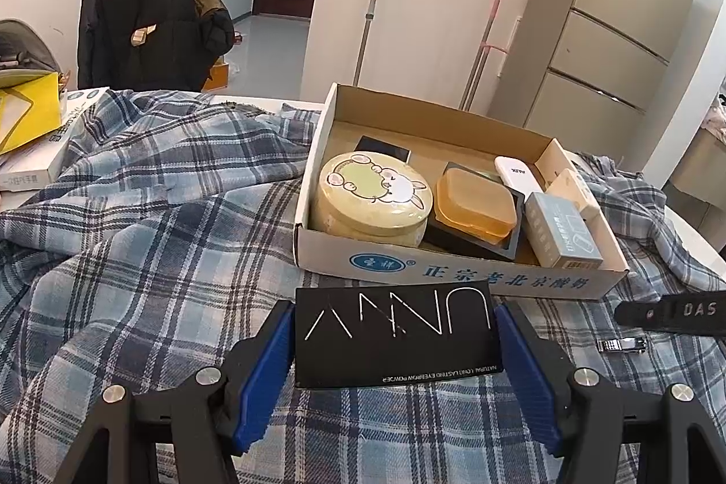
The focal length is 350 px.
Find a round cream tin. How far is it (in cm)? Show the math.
Position in the image: (370, 198)
Opposite edges: (317, 187), (432, 207)
Span in pixels = sqrt((432 - 317)**2 + (207 - 187)**2) = 117 px
Actual span ~ 6.7 cm
Depth = focal length * actual span / span in pixels = 350 * 6.7 / 117 = 20.0 cm
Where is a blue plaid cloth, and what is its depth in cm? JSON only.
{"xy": [139, 239], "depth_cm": 16.9}
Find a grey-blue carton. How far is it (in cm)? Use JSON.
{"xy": [561, 235], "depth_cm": 23.3}
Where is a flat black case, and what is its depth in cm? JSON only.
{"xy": [396, 334], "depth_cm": 10.9}
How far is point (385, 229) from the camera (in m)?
0.189
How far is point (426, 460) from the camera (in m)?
0.138
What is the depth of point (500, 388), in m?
0.177
